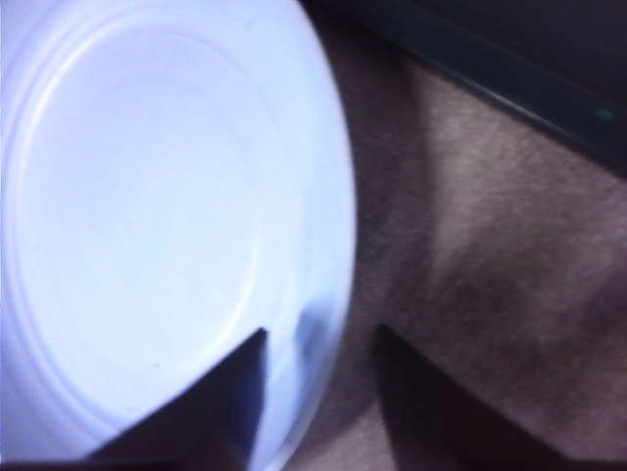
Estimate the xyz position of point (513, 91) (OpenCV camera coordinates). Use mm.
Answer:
(44, -33, 102)

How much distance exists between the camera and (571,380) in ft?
0.333

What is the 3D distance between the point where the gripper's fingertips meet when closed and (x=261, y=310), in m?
0.021

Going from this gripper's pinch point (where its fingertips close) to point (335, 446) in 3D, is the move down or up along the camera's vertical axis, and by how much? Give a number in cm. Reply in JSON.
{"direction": "down", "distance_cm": 3.2}

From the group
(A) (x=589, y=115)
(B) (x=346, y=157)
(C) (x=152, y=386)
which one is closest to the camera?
(A) (x=589, y=115)

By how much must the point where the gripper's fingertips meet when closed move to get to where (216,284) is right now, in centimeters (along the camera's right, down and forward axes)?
(-3.4, -1.4, 1.5)

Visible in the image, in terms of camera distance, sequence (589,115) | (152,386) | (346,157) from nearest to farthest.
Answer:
(589,115), (346,157), (152,386)

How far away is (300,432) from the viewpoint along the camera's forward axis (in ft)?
0.433

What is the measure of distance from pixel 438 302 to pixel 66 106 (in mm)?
158

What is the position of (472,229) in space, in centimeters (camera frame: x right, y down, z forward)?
(3.8, -0.1, 11.0)

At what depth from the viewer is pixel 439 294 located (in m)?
0.114

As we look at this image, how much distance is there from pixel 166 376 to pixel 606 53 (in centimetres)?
15.3

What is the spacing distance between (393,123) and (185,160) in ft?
0.224

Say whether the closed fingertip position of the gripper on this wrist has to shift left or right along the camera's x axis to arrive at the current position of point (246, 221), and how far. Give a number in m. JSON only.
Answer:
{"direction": "left", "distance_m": 0.023}

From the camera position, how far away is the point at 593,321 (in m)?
0.099

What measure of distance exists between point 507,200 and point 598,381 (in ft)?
0.147

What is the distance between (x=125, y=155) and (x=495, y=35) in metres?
0.124

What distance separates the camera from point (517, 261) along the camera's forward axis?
106mm

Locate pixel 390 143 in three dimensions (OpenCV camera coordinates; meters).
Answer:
(0.019, -0.024, 0.119)

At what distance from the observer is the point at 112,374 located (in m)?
0.163

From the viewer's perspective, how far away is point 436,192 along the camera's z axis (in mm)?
114

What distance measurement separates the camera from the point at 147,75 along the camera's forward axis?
0.495 feet

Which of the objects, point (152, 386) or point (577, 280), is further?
point (152, 386)

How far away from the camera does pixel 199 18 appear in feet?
0.452

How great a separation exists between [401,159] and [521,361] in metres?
0.058
